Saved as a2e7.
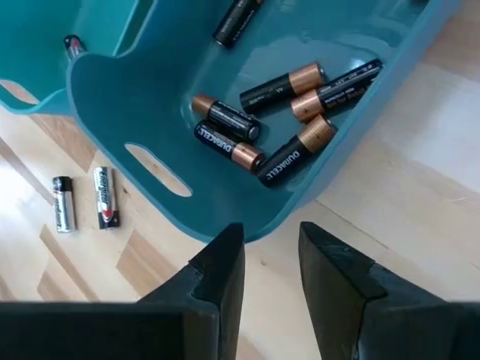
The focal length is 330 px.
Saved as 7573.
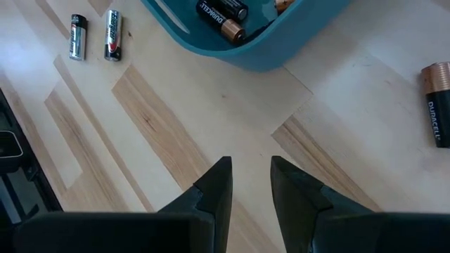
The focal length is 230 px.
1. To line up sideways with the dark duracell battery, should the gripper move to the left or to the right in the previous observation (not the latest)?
right
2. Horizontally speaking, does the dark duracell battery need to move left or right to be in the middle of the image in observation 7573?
left
